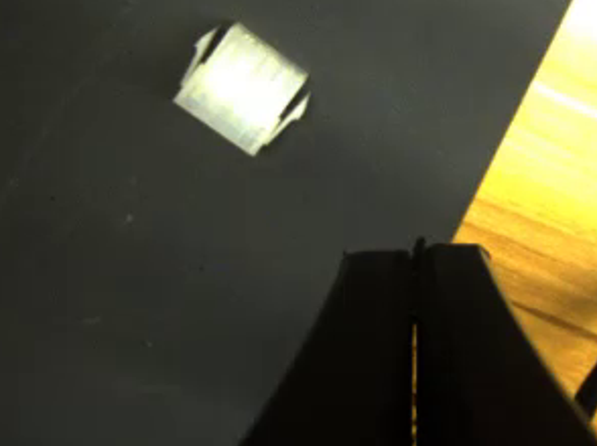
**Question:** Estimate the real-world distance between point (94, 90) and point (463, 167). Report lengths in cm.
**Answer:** 8.4 cm

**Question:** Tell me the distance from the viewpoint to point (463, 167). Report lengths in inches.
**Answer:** 10.9 in

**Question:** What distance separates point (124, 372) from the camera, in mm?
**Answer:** 294 mm

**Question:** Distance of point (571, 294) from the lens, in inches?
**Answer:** 11.2 in

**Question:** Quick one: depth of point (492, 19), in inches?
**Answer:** 10.5 in

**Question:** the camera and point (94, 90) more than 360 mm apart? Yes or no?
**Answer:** no

